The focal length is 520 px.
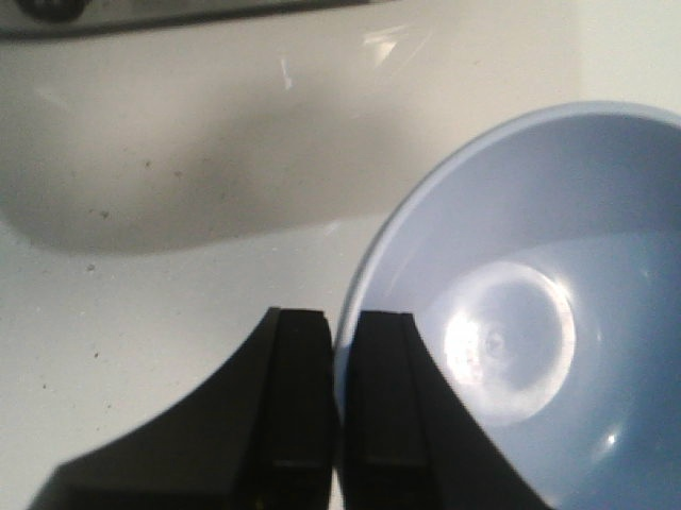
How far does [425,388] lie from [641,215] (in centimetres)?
10.6

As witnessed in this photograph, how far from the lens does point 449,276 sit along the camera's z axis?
16.7cm

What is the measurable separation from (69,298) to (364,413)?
191mm

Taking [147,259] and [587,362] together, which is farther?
[147,259]

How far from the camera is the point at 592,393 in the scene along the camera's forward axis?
0.17 meters

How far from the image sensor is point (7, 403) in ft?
0.74

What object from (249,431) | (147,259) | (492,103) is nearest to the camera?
(249,431)

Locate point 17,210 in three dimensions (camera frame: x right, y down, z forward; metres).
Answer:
(-0.141, -0.009, 0.229)

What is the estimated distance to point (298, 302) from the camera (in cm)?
24.1

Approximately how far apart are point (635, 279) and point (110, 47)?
0.758 feet

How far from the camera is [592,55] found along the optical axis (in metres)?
0.27

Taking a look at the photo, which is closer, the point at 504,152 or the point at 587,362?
the point at 504,152

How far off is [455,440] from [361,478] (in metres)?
0.01

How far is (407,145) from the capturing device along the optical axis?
251 millimetres

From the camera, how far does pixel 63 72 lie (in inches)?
9.19

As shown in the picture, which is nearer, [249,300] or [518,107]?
[249,300]

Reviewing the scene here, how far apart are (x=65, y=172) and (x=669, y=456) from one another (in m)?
0.25

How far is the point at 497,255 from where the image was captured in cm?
16.9

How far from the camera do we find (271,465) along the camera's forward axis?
70 mm

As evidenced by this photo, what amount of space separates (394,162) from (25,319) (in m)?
0.18

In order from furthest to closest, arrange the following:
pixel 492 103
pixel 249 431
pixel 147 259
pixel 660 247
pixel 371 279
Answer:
pixel 492 103 → pixel 147 259 → pixel 660 247 → pixel 371 279 → pixel 249 431

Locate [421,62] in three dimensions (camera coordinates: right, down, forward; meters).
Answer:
(0.039, -0.082, 0.254)

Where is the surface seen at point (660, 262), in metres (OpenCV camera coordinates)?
(0.098, 0.010, 0.162)
